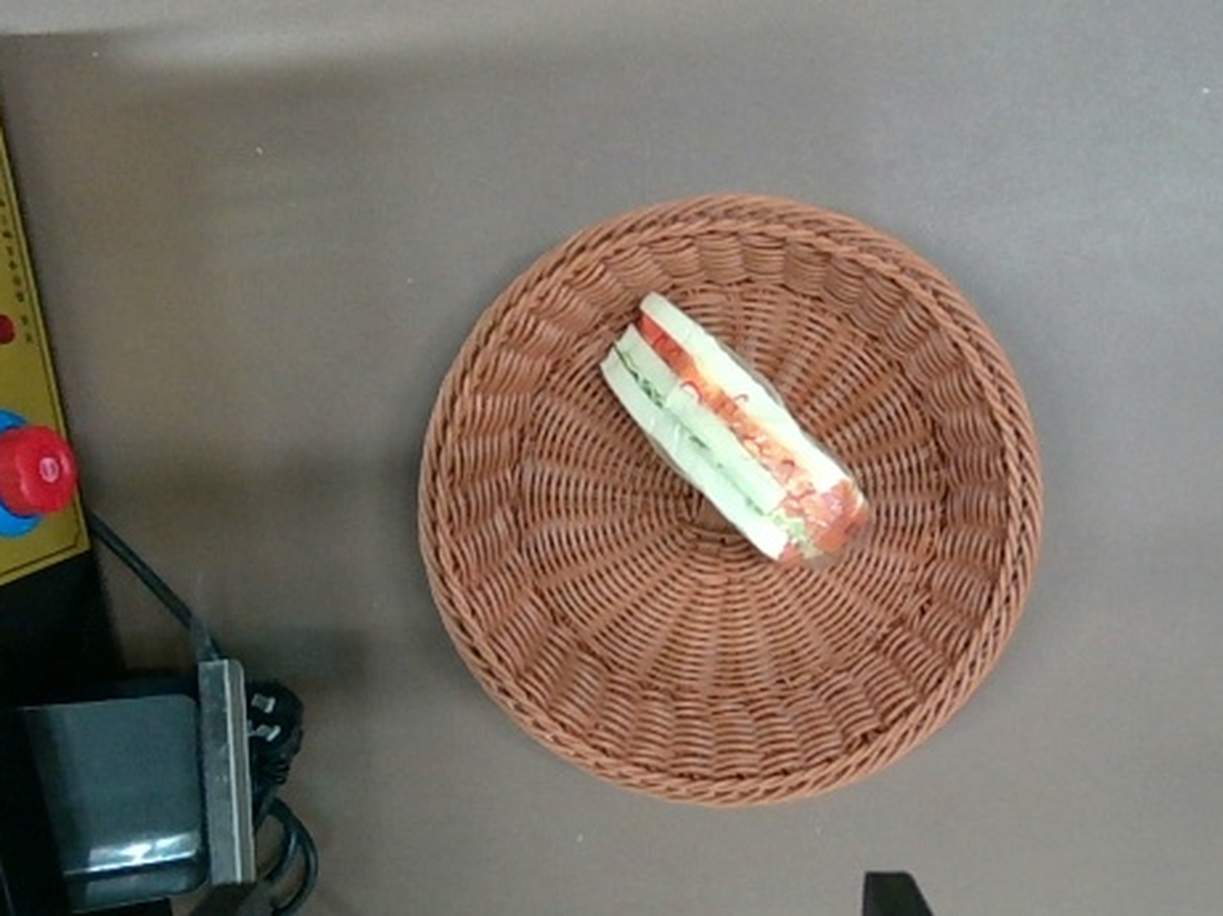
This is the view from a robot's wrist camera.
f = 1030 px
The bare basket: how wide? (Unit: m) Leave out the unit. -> 0.288
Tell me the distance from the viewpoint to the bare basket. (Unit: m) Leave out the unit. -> 0.541
